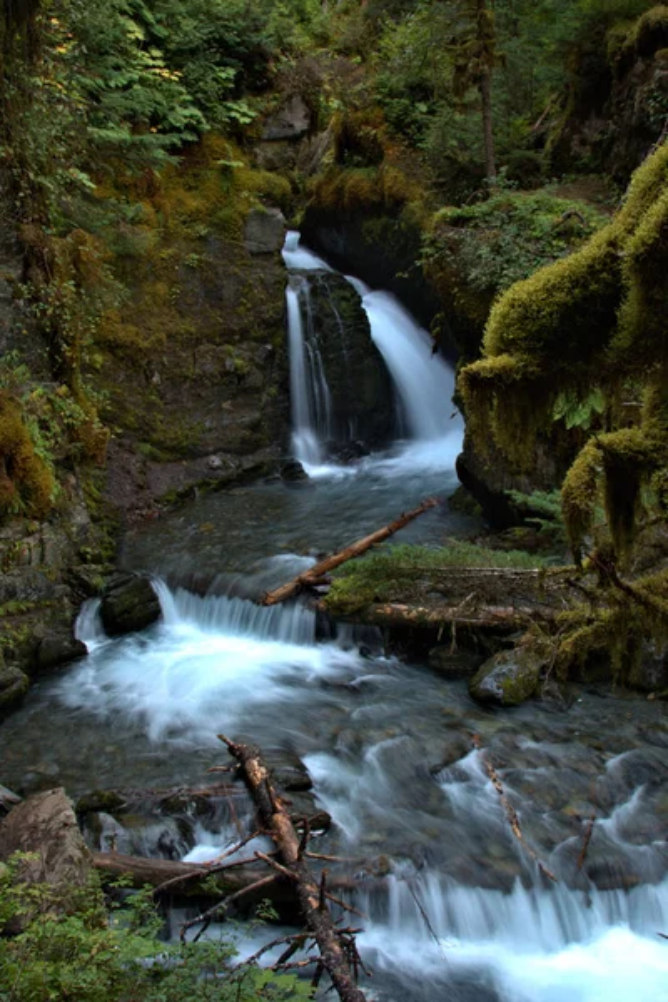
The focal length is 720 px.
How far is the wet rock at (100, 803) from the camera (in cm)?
542.6
